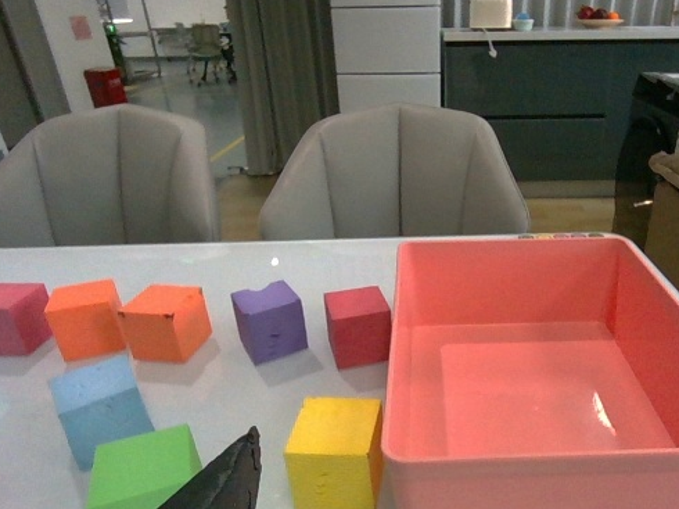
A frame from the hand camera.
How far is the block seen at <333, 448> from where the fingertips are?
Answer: 295 mm
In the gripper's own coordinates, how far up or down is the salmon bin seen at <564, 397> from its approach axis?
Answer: down 258 mm
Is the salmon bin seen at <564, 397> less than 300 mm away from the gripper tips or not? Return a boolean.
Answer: false
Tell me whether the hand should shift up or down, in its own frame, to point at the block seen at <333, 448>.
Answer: down
